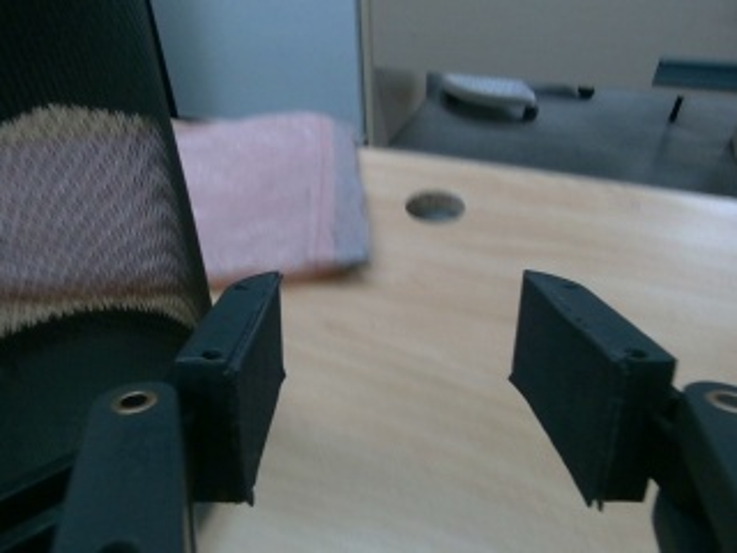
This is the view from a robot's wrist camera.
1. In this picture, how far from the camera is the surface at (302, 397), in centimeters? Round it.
28 cm.
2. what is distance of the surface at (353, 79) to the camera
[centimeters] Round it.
160 cm.
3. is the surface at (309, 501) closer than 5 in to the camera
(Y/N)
N.
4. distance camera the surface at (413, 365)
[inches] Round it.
12 in.
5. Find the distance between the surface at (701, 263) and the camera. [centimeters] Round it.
36 cm.
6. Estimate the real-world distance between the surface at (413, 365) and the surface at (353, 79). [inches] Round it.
58 in.
